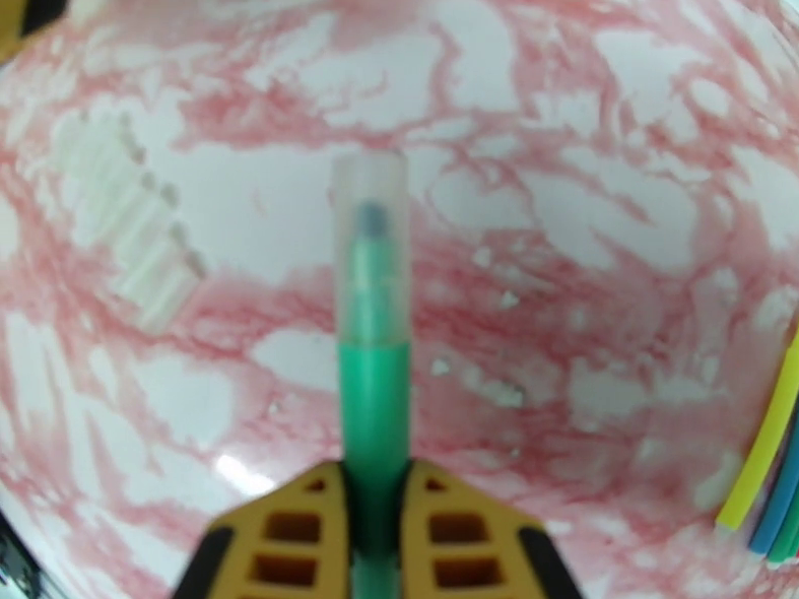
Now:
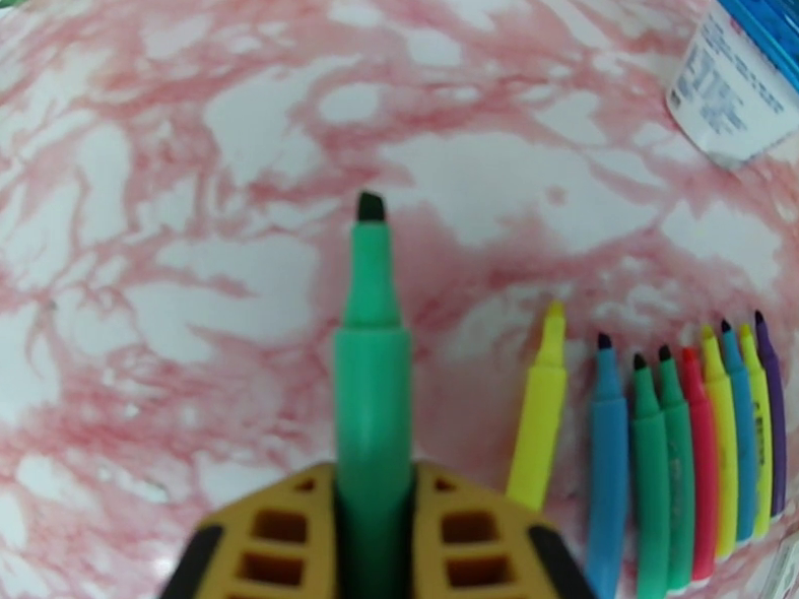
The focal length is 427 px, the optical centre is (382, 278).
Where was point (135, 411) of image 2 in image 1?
[514, 301]
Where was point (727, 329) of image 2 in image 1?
out of view
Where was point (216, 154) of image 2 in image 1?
[615, 84]
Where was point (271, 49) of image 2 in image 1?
[642, 13]
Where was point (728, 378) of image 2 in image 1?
out of view
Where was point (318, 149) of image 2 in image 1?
[694, 124]
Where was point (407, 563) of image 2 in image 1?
on the gripper
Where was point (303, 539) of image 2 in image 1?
on the gripper
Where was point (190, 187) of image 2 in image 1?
[593, 102]
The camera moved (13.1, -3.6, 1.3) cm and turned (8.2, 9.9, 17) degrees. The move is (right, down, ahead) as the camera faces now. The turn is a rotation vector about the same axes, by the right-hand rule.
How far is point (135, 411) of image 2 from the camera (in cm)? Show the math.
Match in image 1: (514, 301)
Lens distortion: too large to triangulate
Depth by eye ≈ 14.9 cm
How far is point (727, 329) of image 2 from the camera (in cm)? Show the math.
Match in image 1: out of view, so can't triangulate
Depth by eye ≈ 14.2 cm
